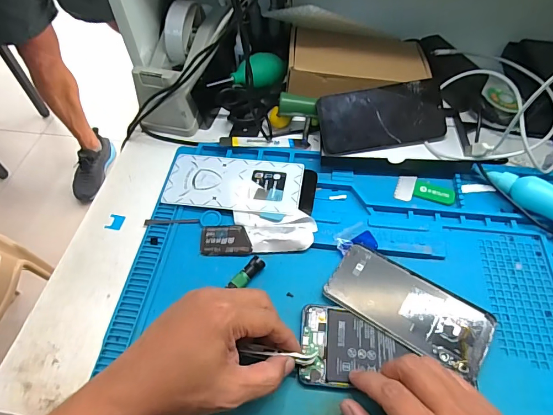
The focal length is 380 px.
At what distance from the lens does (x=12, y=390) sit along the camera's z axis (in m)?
0.34

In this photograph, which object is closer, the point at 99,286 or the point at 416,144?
the point at 99,286

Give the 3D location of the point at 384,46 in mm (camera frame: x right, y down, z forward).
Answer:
(156, -233, 547)

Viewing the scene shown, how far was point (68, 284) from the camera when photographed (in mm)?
395

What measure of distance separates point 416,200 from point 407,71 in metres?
0.18

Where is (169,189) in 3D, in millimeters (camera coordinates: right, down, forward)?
(-127, -22, 448)

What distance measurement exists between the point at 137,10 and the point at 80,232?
281mm

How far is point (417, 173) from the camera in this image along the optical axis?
0.46 metres

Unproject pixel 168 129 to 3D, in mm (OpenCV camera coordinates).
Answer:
(-148, -107, 517)

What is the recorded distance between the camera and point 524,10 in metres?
0.55

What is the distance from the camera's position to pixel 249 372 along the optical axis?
0.29m

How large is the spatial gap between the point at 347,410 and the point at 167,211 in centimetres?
27.9

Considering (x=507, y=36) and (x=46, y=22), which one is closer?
(x=507, y=36)

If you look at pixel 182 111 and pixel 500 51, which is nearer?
pixel 182 111

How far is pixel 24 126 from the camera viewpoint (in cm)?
158.8

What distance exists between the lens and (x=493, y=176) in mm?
431

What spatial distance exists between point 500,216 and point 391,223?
12.2 centimetres

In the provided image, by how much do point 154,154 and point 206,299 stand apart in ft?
0.88

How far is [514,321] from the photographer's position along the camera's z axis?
35.9 cm

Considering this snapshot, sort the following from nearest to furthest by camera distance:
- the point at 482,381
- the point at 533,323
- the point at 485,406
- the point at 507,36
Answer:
the point at 485,406
the point at 482,381
the point at 533,323
the point at 507,36

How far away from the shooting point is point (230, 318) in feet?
0.92

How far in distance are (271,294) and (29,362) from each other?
9.22 inches

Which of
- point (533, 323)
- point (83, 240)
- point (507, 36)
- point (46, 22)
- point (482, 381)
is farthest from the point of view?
point (46, 22)
